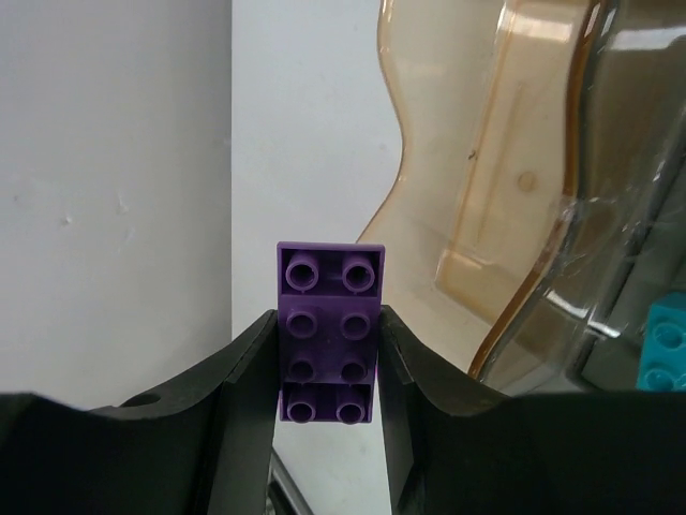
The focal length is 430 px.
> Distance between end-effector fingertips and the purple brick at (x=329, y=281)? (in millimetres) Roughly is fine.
22
